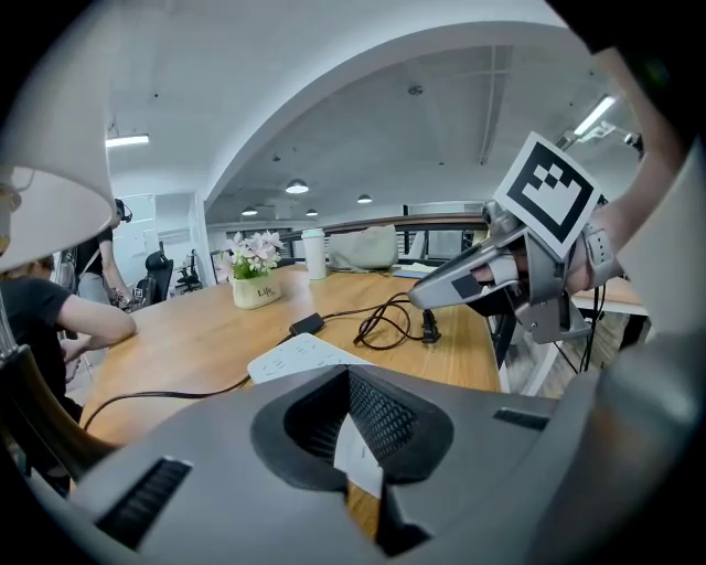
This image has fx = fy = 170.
What is the range offset of the point at (449, 323) behind the point at (386, 398), in millimeters? Format: JSON
=> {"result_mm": 196}
Give me the depth of the point at (225, 310). I need it in millimeters. Format: JSON
=> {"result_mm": 381}
Which is further off, the point at (385, 140) or the point at (348, 245)? Format: JSON
=> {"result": "point at (385, 140)"}
How far away from the viewer does the point at (451, 291) sit, in millimeters? Format: JSON
=> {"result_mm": 138}
What's the distance to the point at (489, 364) from the camera position, in millimeters? Format: JSON
=> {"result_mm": 159}
How far are the point at (385, 140) and the point at (489, 364) from each other, in millimeters? Format: JSON
=> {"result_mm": 4133}
